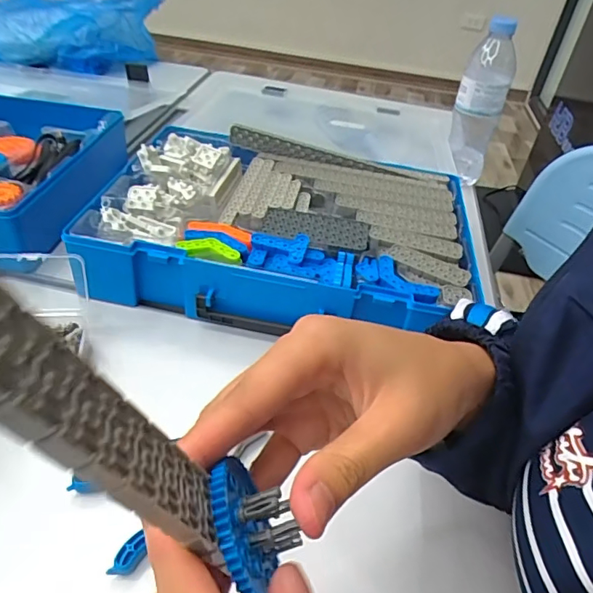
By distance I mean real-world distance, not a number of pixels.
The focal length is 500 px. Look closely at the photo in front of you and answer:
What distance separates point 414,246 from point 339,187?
0.123 meters

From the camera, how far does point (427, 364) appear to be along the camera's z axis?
211 millimetres

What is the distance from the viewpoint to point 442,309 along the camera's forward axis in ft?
1.329

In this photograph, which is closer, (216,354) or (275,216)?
(216,354)

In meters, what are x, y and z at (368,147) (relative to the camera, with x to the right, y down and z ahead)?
(0.112, -0.233, 0.787)

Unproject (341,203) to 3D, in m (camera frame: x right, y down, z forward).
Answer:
(0.047, -0.097, 0.524)

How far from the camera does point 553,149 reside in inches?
70.96

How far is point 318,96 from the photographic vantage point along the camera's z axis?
2.906ft

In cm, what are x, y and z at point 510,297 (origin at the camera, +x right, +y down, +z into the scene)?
(67.6, 0.3, 158.6)

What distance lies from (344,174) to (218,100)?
343 mm

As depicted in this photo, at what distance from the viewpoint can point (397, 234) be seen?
489 millimetres

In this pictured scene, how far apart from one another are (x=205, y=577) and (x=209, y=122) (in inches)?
29.85

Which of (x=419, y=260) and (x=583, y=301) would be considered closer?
(x=583, y=301)

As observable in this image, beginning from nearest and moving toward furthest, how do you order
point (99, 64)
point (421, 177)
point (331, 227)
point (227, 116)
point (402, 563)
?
1. point (402, 563)
2. point (331, 227)
3. point (421, 177)
4. point (227, 116)
5. point (99, 64)

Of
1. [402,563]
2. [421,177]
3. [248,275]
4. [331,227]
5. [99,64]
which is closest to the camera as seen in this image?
[402,563]

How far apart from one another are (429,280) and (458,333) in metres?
0.185

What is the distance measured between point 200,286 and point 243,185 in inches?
5.74

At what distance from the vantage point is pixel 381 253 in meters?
0.468

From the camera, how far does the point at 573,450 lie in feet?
0.716

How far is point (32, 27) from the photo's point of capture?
0.882m

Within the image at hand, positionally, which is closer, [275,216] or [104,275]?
[104,275]

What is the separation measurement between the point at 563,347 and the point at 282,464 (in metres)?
0.138

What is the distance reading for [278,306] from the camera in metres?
0.428
